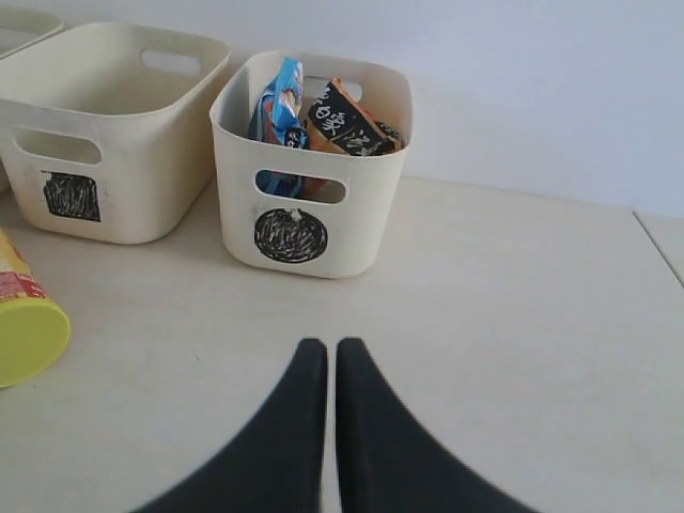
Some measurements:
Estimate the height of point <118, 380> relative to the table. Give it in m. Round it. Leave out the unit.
0.00
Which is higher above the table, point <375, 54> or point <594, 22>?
point <594, 22>
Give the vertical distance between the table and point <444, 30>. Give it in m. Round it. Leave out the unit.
0.19
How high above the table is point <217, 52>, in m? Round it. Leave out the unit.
0.13
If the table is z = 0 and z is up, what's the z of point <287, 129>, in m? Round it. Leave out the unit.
0.14
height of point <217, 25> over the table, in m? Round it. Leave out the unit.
0.16
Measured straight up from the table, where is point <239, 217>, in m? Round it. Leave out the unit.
0.06
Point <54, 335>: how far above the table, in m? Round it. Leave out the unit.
0.03
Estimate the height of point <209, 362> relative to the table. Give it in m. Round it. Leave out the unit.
0.00
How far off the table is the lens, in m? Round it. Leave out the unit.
0.34
